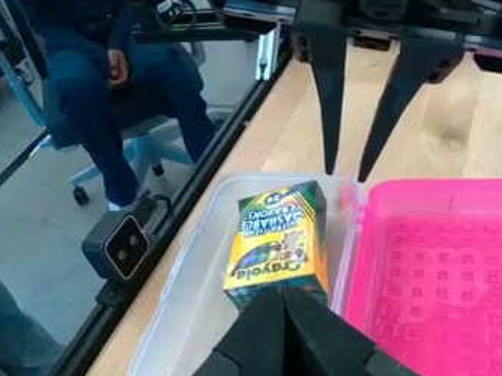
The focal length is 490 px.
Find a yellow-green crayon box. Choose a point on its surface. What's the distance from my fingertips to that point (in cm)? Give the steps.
Where the fingertips would meet: at (286, 311), depth ≈ 10.9 cm
Yellow-green crayon box: at (278, 241), depth ≈ 36.6 cm
Forward = object depth - fingertip depth = 36.6 - 10.9 = 25.7 cm
Right of the fingertips ≈ 1.9 cm
Down from the fingertips ≈ -0.9 cm
Total distance = √(forward² + right² + down²) = √(25.7² + 1.9² + (-0.9)²) = 25.8 cm
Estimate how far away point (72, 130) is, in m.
1.371
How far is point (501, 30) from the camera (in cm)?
24.3
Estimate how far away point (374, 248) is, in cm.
39.0
